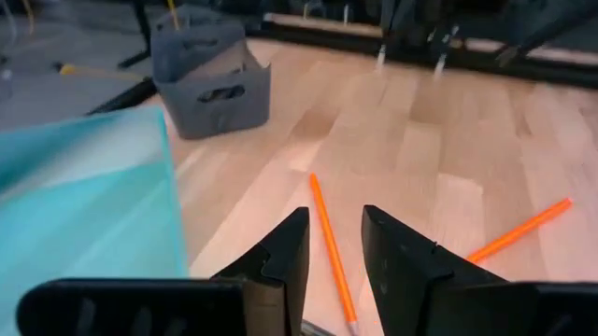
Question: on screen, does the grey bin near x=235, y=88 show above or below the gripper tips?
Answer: above

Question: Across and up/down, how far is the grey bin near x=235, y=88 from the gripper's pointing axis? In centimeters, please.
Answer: 9.1 cm left, 2.5 cm up

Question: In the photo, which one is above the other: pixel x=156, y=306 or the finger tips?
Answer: the finger tips

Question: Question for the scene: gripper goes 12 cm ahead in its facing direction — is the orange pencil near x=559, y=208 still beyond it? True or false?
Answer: true

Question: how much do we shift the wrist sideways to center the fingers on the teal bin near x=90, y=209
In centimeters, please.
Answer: 22.5 cm left

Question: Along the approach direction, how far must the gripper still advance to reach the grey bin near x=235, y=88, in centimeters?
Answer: 28.4 cm

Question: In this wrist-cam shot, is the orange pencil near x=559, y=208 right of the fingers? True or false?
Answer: true

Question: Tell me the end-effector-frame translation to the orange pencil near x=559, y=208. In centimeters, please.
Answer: 25.3 cm right, 8.5 cm down, 18.0 cm forward

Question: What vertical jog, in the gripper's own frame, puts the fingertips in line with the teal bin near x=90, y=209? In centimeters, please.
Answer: 8.5 cm down

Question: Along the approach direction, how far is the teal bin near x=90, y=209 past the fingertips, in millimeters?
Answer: 175 mm

